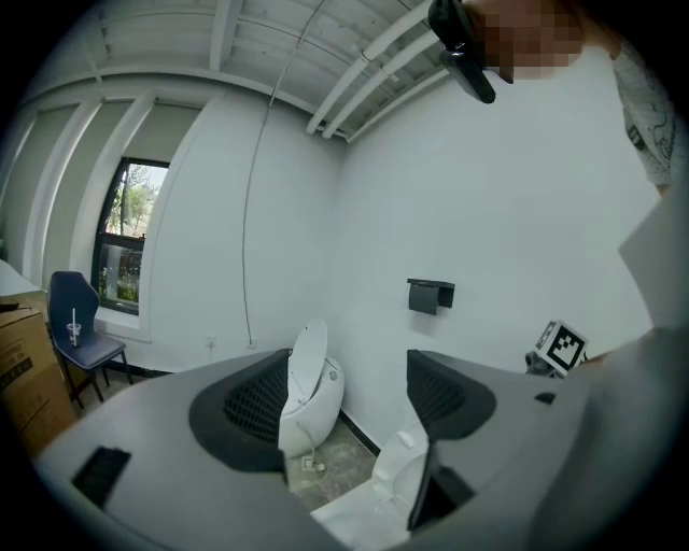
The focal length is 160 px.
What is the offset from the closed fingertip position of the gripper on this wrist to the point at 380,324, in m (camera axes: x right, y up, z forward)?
(0.183, -0.244, 0.785)

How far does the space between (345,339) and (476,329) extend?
86.1 cm

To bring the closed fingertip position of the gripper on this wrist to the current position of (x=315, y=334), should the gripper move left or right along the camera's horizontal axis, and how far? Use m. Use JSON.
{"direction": "left", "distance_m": 0.176}

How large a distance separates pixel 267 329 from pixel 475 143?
6.163 ft

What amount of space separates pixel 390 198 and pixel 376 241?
30.1 centimetres

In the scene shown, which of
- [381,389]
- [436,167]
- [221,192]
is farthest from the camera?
[221,192]

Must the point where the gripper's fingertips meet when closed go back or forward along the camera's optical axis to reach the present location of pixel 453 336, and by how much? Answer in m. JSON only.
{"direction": "forward", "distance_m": 0.454}

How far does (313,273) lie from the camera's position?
1.503 metres

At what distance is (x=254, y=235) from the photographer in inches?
47.56

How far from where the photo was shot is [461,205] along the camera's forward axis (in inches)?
24.05

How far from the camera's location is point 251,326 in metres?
1.204

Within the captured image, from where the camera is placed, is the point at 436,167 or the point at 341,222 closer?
the point at 436,167

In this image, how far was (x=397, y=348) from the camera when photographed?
77.0 centimetres

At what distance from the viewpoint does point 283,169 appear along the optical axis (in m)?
1.305

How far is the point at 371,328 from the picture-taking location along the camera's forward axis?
0.944 m

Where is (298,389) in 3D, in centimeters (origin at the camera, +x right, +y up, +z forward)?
(-25.1, -60.7, 72.1)

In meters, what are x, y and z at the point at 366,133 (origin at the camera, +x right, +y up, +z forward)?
(0.201, 1.439, 1.376)

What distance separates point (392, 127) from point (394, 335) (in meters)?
1.570

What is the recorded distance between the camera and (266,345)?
4.162 ft

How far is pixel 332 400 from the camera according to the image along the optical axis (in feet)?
2.269

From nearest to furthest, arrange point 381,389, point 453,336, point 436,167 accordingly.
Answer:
point 453,336
point 436,167
point 381,389

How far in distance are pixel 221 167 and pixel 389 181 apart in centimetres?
135.6

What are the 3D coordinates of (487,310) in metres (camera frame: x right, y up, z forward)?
(0.514, -0.139, 0.480)

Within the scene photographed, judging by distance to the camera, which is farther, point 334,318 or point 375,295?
point 334,318

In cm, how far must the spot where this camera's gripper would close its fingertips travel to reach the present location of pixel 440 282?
56.7

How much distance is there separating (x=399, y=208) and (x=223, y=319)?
1.513m
